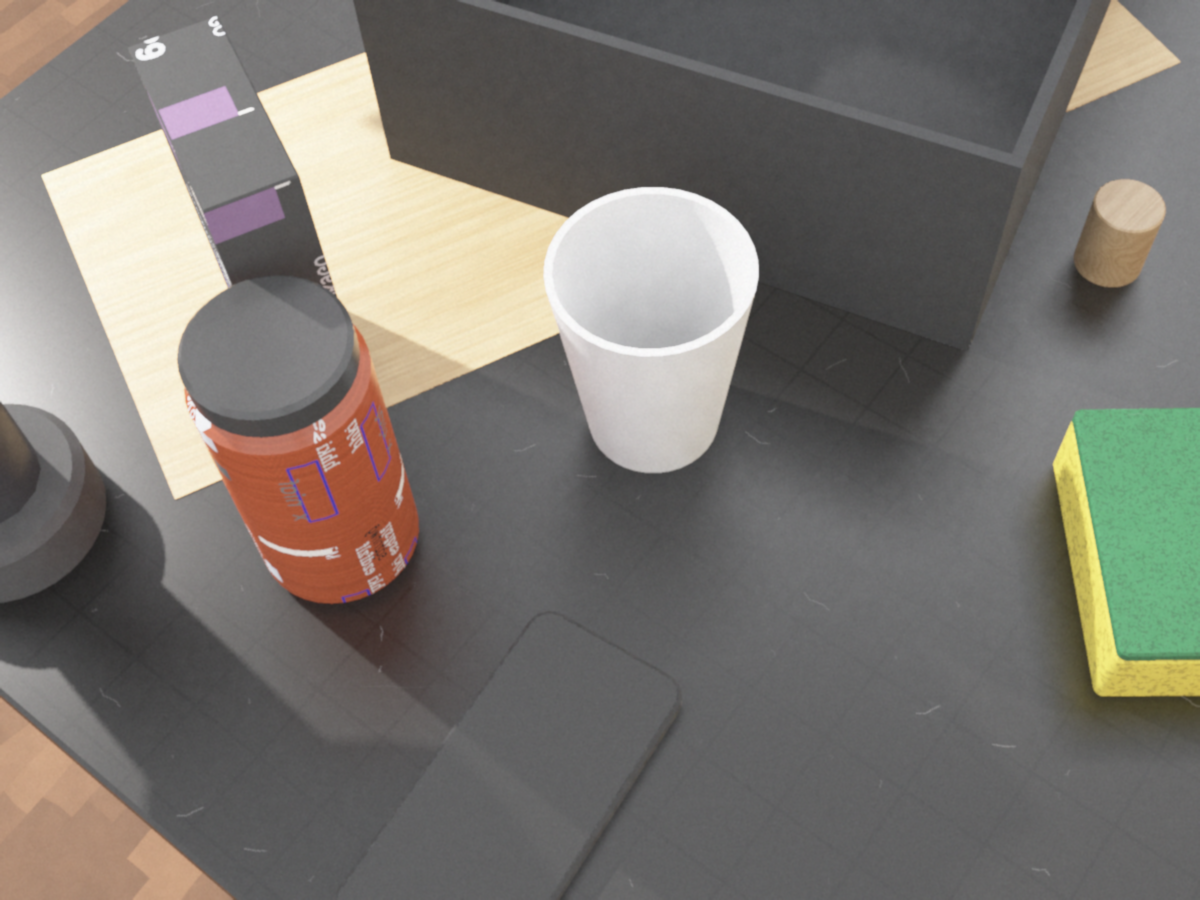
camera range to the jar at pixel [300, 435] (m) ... 0.50
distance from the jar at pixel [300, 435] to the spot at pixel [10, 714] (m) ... 1.15
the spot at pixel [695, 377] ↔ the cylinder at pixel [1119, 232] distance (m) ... 0.22
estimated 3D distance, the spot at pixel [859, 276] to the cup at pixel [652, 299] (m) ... 0.10
